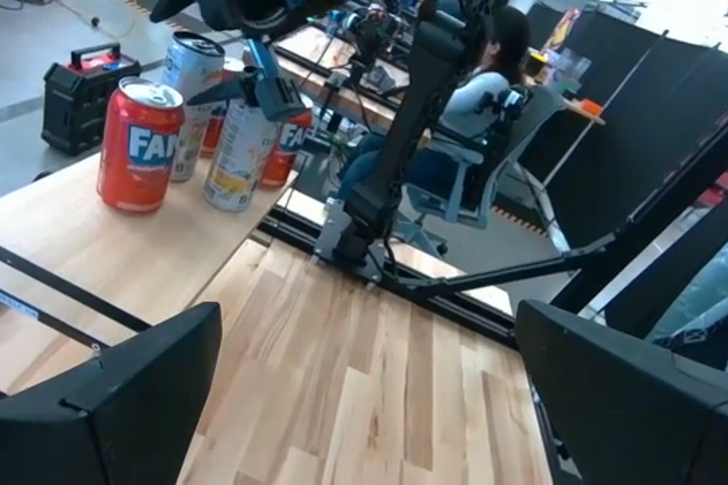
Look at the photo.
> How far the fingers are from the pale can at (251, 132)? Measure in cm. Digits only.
37.6
